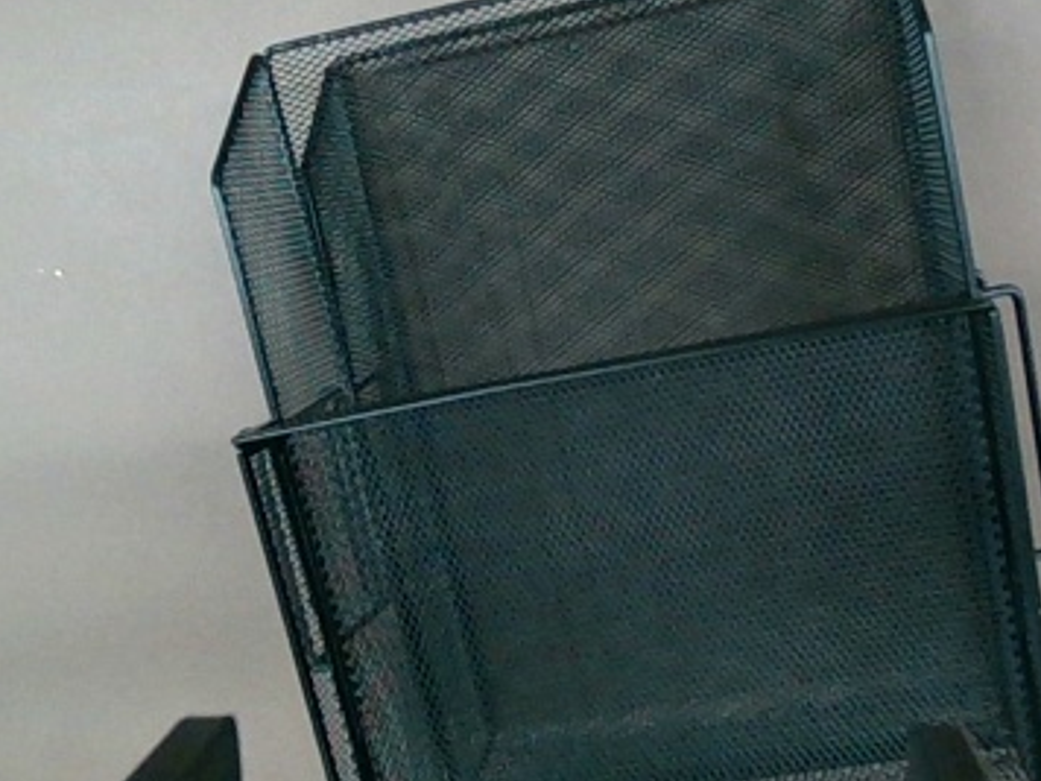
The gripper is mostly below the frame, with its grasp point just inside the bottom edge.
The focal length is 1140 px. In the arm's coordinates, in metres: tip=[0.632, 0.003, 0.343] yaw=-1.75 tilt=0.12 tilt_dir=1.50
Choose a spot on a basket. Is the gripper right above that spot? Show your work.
Basket: at (636, 469)
Spot straight below the gripper: (716, 376)
Error right in the picture ≈ -0.037 m
Error up in the picture ≈ -0.043 m
Picture right, in the arm's axes = (cos(yaw), sin(yaw)) = (cos(-1.75), sin(-1.75)) = (-0.178, -0.984)
Picture up, in the arm's axes = (-sin(yaw), cos(yaw)) = (0.984, -0.178)
Move = error right × picture right + error up × picture up = -0.037 × (-0.178, -0.984) + (-0.043) × (0.984, -0.178) = (-0.036, 0.044) m
New position = tip + move = (0.632, 0.003) + (-0.036, 0.044) = (0.596, 0.047) m
Distance to move = √((-0.036)² + 0.044²) = 0.057 m
Lined up (within 0.02 m)? 0.057 ≥ 0.02, so no
